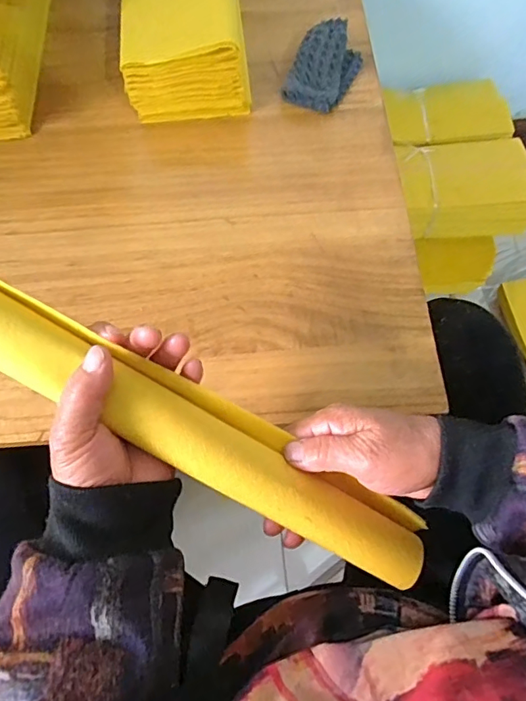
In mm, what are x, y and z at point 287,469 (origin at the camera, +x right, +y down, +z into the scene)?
(15, 75, 304)

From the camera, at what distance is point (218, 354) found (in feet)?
1.455

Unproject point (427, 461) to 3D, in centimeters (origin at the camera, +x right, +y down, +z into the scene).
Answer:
(9.7, 6.6, 28.6)

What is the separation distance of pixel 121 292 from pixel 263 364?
158 mm

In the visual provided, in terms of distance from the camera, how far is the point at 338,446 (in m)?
0.296

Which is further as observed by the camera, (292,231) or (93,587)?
(292,231)

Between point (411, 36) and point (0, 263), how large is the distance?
908 mm

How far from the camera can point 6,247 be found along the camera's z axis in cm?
49.0

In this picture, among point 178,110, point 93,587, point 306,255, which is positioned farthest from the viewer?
point 178,110

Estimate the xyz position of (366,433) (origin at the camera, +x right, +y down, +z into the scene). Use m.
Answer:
(0.063, 0.050, 0.295)

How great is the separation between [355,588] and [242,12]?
0.646 m

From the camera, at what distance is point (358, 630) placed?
305 mm

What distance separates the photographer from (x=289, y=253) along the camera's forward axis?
48.1 cm

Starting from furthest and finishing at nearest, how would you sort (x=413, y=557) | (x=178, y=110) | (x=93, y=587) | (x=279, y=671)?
(x=178, y=110) → (x=413, y=557) → (x=279, y=671) → (x=93, y=587)

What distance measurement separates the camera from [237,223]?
49.6 cm

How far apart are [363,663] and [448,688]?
49 millimetres

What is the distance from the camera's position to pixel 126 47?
19.60 inches

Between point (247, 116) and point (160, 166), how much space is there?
11.7 centimetres

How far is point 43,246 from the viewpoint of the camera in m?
0.493

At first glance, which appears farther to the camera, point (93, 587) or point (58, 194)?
point (58, 194)

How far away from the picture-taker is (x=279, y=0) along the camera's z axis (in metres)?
0.609

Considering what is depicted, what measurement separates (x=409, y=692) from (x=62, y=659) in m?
0.169

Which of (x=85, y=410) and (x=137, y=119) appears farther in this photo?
(x=137, y=119)
